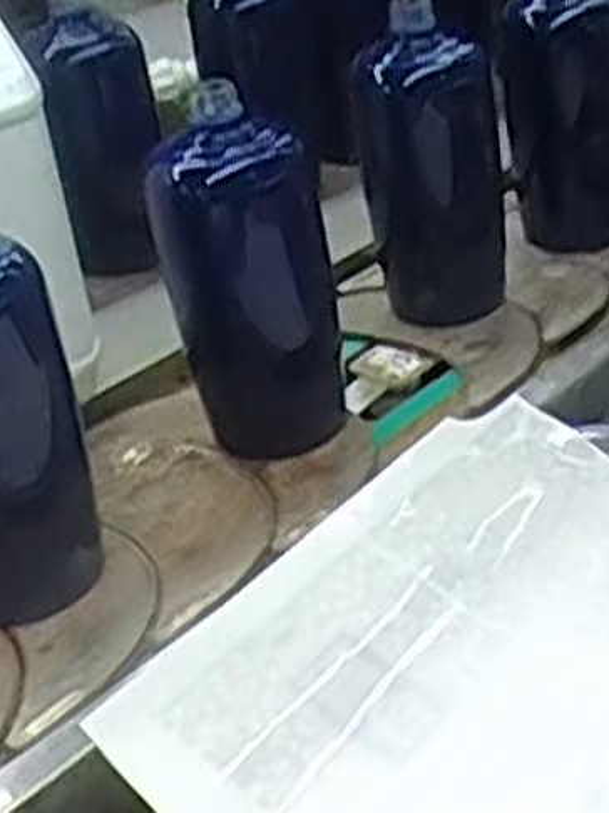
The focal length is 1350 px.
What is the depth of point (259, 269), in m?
0.669
